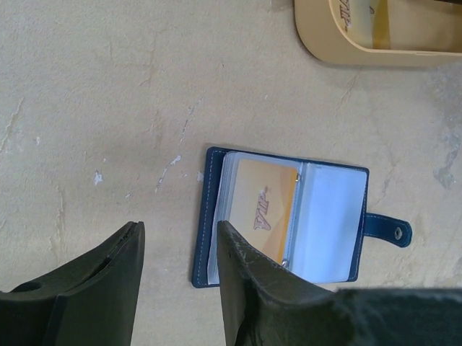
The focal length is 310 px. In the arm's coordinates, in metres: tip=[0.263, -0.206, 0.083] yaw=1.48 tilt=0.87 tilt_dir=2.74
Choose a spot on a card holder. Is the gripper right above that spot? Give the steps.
Card holder: pixel (332, 182)
Where the gripper would land: (149, 209)
Offset right in the picture: about 0.148 m
Offset up in the picture: about 0.018 m
Picture right, in the arm's axes = (cos(yaw), sin(yaw)) = (cos(1.48), sin(1.48)) = (0.091, 0.996)
Picture up, in the arm's axes = (-sin(yaw), cos(yaw)) = (-0.996, 0.091)
Move = offset right * picture right + offset up * picture up = 0.148 * (0.091, 0.996) + 0.018 * (-0.996, 0.091) = (-0.004, 0.149) m
Goal = tip + move = (0.263, -0.206) + (-0.004, 0.149) = (0.259, -0.057) m
Distance to move = sqrt((-0.004)^2 + 0.149^2) = 0.149 m
Lined up (within 0.02 m)? 0.149 >= 0.02, so no
